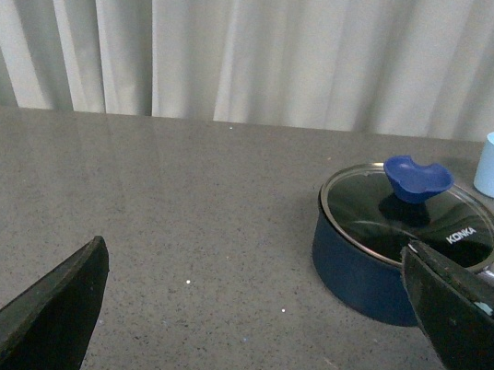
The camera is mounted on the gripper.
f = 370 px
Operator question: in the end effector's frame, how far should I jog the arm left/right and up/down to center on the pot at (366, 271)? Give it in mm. right by 125 millimeters and down by 170 millimeters
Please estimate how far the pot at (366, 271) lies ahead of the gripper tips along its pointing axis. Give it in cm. around 16 centimeters
